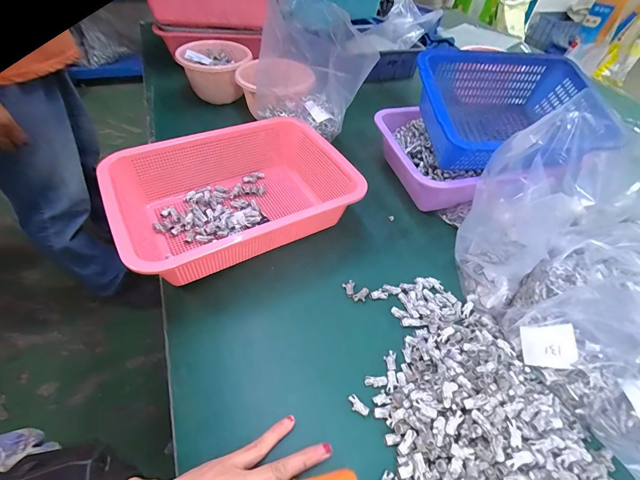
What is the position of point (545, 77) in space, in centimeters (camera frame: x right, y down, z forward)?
(35.8, -25.8, 50.6)

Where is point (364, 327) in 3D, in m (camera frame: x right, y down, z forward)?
(0.053, 0.103, 0.376)

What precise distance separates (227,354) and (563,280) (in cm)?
39.9

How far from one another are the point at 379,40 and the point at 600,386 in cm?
83.0

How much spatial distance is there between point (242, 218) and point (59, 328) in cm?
98.6

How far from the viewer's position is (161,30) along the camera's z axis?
1.996 ft

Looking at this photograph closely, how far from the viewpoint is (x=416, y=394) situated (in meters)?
0.310

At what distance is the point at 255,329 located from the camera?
369 millimetres

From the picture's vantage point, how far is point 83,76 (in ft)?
5.290

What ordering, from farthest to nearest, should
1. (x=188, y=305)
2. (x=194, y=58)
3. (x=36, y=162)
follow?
(x=36, y=162), (x=194, y=58), (x=188, y=305)

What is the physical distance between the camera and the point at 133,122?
148.2 centimetres

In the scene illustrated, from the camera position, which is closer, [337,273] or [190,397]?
[190,397]

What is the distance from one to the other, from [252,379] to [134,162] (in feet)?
1.051

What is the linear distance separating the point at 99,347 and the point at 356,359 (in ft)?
3.416

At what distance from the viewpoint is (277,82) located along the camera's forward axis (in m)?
0.543

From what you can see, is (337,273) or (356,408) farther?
(337,273)

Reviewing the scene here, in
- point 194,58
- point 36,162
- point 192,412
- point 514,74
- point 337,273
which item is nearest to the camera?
point 192,412

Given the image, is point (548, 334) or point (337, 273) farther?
point (337, 273)

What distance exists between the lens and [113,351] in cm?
102.7

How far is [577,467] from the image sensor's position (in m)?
0.273

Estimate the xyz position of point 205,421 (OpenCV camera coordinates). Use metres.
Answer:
(-0.109, 0.172, 0.302)

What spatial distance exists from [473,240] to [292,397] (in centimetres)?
30.9

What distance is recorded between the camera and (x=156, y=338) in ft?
3.424
